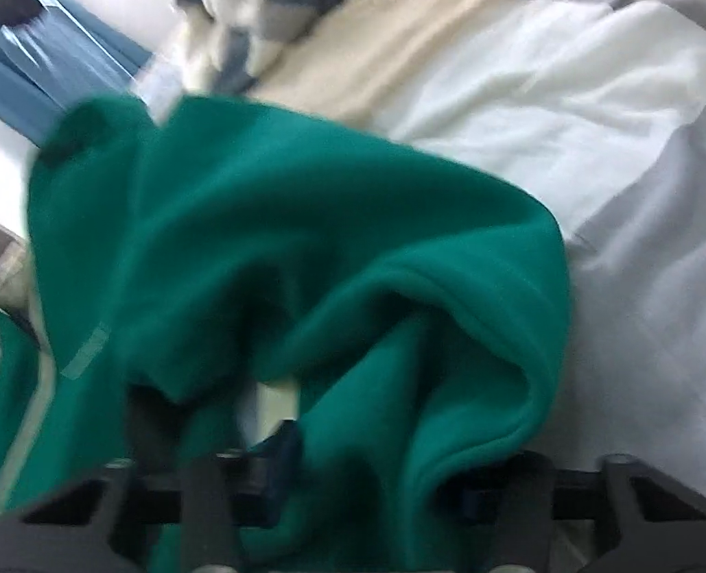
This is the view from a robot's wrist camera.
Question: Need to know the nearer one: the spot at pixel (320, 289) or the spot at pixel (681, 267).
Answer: spot at pixel (681, 267)

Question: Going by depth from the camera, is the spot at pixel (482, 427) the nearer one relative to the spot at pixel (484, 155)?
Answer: Yes.

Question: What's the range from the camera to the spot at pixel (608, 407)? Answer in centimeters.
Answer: 12.6

